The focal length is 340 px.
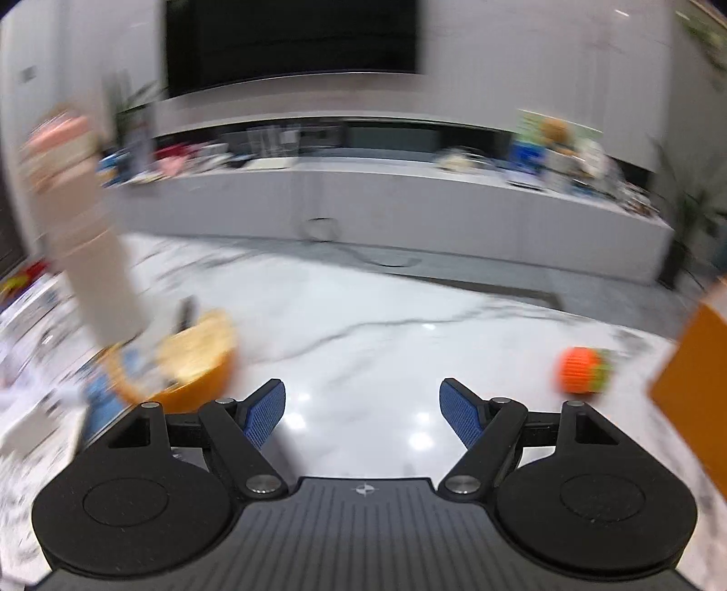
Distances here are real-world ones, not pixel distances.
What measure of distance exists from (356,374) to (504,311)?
194 mm

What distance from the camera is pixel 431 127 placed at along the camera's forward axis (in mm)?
1306

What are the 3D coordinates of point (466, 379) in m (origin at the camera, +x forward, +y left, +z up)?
(0.295, -0.093, -0.068)

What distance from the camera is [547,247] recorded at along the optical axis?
122.7 cm

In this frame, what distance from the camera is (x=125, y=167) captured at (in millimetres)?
1418

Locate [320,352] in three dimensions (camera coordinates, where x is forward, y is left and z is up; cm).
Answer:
(32.4, 4.3, -4.5)

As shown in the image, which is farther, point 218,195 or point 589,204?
point 218,195

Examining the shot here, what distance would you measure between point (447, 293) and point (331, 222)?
1.02 meters

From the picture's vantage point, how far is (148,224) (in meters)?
1.47

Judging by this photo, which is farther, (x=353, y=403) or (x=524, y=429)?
(x=353, y=403)

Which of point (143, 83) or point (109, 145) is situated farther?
point (109, 145)

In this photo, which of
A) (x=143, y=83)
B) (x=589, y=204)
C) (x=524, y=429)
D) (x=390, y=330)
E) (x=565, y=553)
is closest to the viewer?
(x=565, y=553)

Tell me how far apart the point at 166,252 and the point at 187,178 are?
1.05m

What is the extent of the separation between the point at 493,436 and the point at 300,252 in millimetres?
1315

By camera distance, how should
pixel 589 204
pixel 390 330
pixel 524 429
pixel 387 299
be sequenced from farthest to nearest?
pixel 589 204 > pixel 387 299 > pixel 390 330 > pixel 524 429

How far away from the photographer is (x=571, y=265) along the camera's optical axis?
4.083ft

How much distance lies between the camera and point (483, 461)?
0.07 m

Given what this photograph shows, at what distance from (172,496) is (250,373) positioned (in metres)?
0.26

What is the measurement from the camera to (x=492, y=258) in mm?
1309

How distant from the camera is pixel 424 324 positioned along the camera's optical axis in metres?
0.36

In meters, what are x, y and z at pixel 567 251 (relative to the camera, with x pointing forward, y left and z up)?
(1.212, -0.840, 0.222)

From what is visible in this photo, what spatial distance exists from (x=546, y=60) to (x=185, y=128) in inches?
68.99

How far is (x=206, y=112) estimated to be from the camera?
1358 mm
